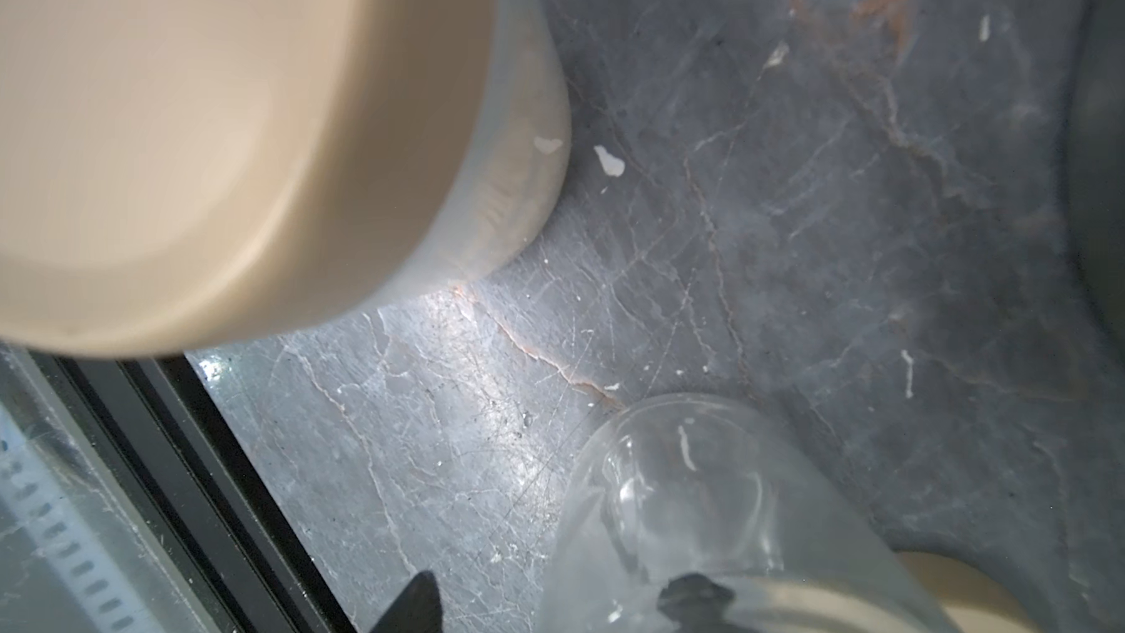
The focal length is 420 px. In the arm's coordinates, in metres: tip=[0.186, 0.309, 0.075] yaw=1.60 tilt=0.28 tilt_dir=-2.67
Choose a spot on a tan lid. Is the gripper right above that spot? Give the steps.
Tan lid: pixel (987, 613)
Spot straight below the gripper: (579, 459)
Offset right in the image ~ 0.129 m
Offset up in the image ~ -0.031 m
Image right, in the arm's axes = (cos(yaw), sin(yaw)) = (cos(1.60), sin(1.60)) = (-0.029, 1.000)
Image up, in the arm's axes = (-sin(yaw), cos(yaw)) = (-1.000, -0.029)
Move = offset right * image right + offset up * image up = 0.129 * (-0.029, 1.000) + (-0.031) * (-1.000, -0.029) = (0.027, 0.130) m
Goal = tip + move = (0.186, 0.309) + (0.027, 0.130) = (0.213, 0.439) m
Distance to move = sqrt(0.027**2 + 0.130**2) = 0.133 m
Lined up (within 0.02 m)? 0.133 >= 0.02, so no
